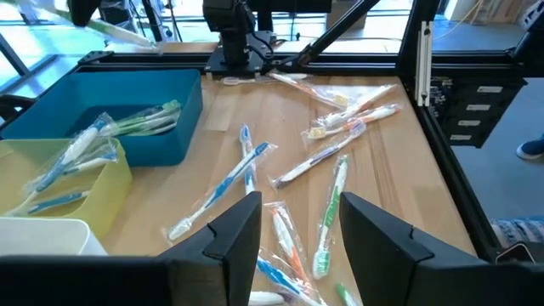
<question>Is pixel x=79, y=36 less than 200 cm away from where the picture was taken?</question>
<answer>nope</answer>
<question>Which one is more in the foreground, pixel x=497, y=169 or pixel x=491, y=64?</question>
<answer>pixel x=491, y=64</answer>
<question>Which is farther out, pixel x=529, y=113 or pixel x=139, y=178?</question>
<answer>pixel x=529, y=113</answer>
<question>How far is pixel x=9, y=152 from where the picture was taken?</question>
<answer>38.6 cm</answer>
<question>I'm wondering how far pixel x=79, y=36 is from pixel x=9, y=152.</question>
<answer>344.7 cm</answer>
